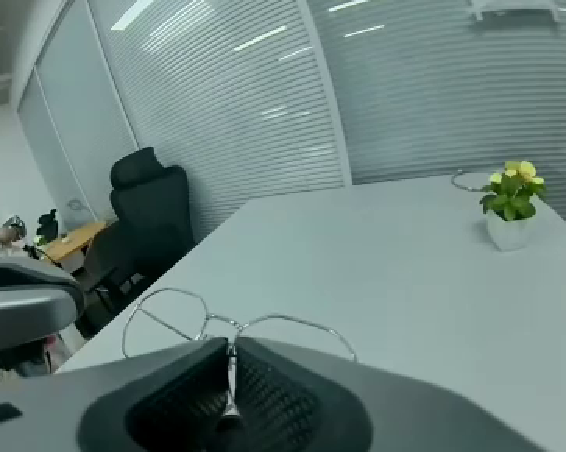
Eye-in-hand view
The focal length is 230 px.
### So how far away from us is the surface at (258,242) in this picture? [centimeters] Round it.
67 cm

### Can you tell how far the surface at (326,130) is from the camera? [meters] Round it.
0.82 m

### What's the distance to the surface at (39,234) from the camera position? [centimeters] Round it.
165 cm

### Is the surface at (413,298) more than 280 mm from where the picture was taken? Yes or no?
yes

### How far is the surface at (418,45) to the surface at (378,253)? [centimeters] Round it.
65 cm

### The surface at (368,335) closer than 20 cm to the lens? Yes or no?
no

